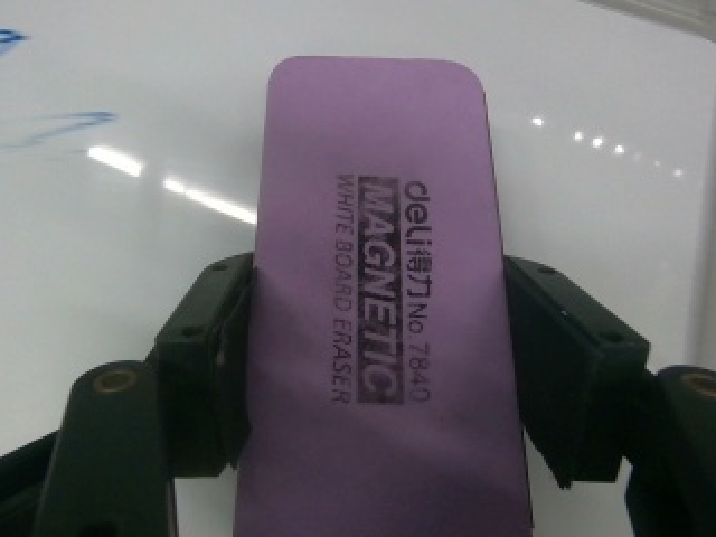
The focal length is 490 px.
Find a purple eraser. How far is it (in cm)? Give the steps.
Position in the image: (383, 453)
Endpoints: (253, 297), (504, 297)
Size in the image = 504 - 253 = 251 px
Actual size ≈ 4.3 cm
Distance from the camera = focal length * actual size / size in the image = 490 * 4.3 / 251 = 8.4 cm
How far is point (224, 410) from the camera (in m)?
0.071
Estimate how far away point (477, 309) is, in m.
0.082
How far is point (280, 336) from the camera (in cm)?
8.2
